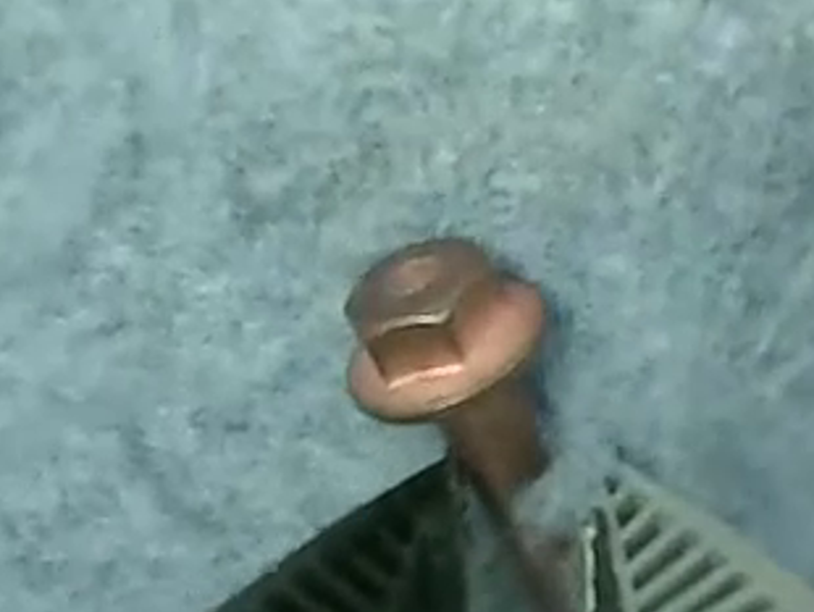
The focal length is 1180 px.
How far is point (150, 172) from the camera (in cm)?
11.4
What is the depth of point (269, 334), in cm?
12.2
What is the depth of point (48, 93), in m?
0.111
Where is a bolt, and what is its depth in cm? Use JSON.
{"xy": [445, 327], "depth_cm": 11.0}
